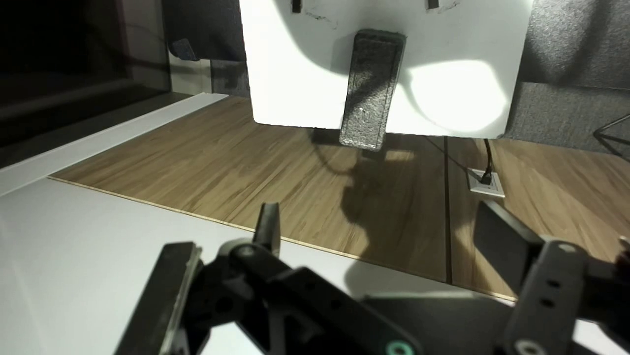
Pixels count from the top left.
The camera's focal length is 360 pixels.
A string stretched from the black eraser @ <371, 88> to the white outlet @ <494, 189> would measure 26.8 inches.
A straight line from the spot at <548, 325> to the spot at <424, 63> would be 13.5 inches long.
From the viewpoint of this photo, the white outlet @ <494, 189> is 36.4 inches away.
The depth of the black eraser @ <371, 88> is 15.2 inches.
